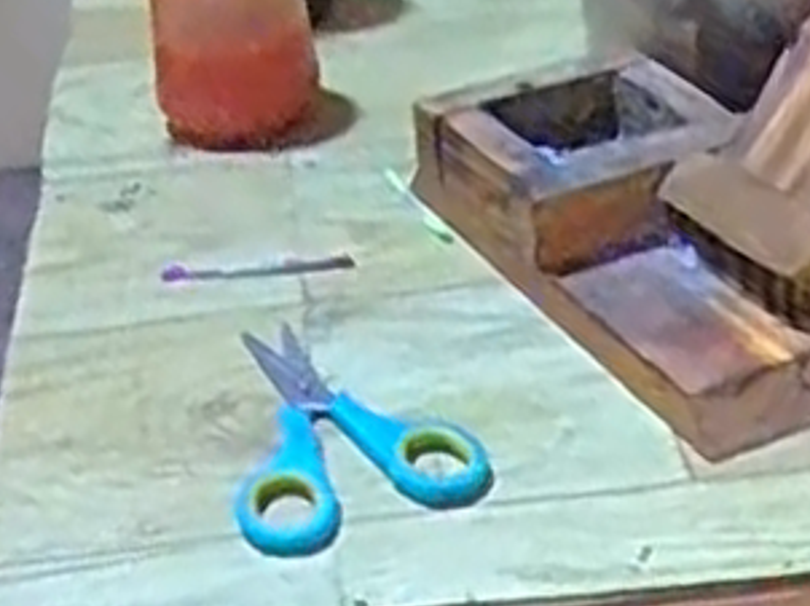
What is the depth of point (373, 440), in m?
0.53
